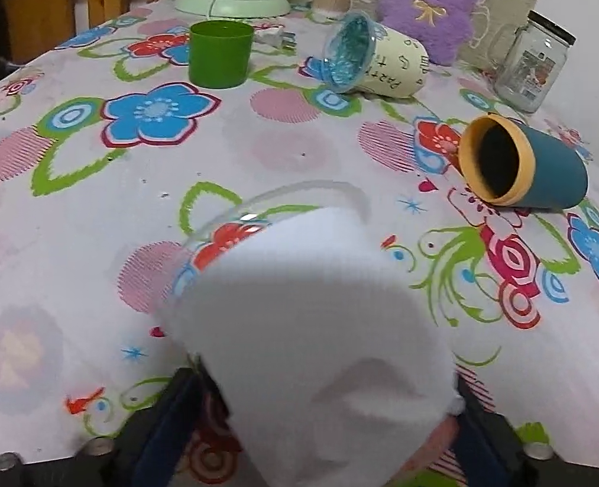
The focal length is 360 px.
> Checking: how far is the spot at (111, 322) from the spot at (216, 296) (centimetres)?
About 7.0 centimetres.
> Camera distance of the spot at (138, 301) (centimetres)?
Its depth is about 13.9 centimetres.
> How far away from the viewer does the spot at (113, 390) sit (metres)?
About 0.113 metres from the camera.
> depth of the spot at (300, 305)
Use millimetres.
Roughly 85 millimetres.
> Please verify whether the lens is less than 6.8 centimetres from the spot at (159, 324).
nope
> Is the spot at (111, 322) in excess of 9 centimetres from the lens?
yep
